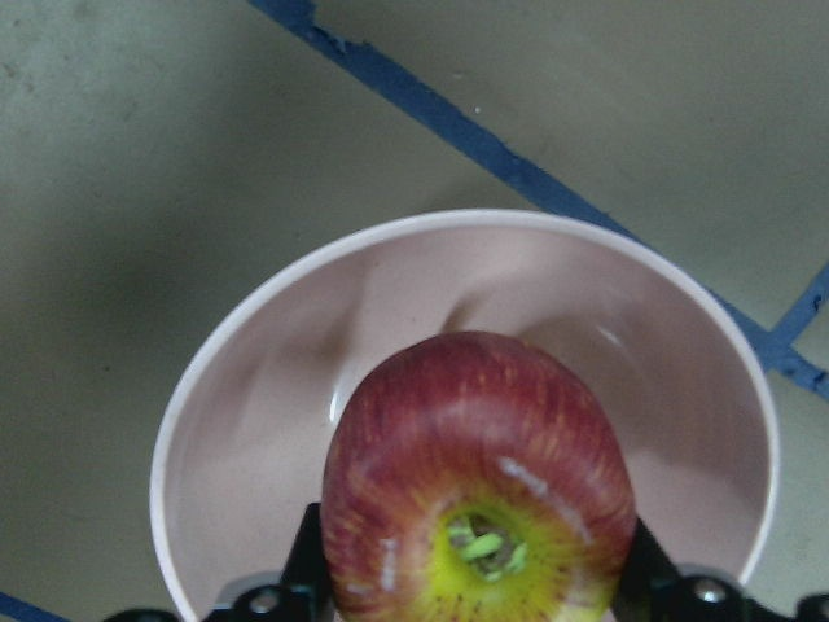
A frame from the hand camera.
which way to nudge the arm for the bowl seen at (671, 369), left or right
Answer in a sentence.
The bowl seen at (671, 369) is positioned to the gripper's right.
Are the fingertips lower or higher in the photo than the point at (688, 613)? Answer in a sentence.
The fingertips are higher in the photo.
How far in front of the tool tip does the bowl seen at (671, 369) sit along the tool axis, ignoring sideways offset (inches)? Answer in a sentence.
Along where the gripper points, the separation between its tips and the bowl seen at (671, 369) is 0.9 inches.
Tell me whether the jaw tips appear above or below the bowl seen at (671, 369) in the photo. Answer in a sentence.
The jaw tips appear below the bowl seen at (671, 369) in the photo.
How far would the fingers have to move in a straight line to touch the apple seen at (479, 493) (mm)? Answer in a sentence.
The apple seen at (479, 493) sits 42 millimetres from the gripper's fingertips.
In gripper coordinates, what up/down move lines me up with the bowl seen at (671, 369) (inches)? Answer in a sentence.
In the gripper frame, the vertical correction needed to align with the bowl seen at (671, 369) is 1.5 inches up.
